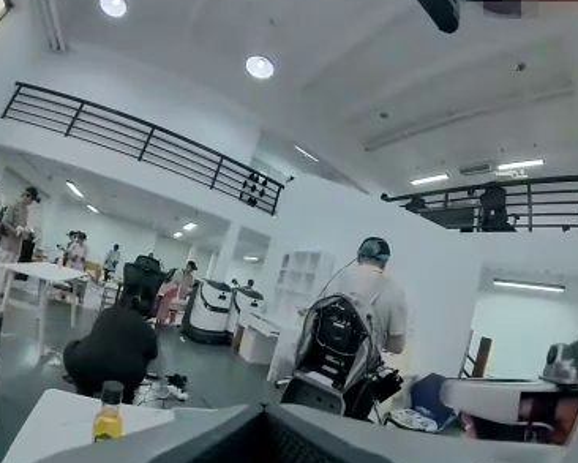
the point at 245,252 vs the point at 326,376 nearer: the point at 326,376
nearest pick (the point at 163,117, the point at 209,373): the point at 209,373
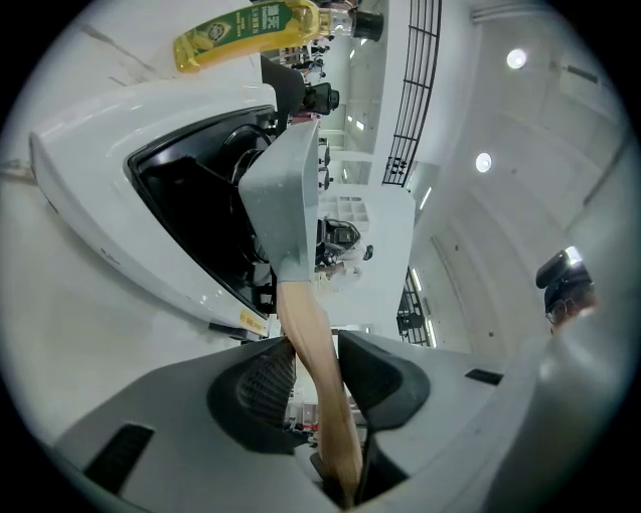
the point at 381,142 vs the point at 413,307 nearer: the point at 381,142
nearest pick (the point at 331,375, the point at 403,189): the point at 331,375
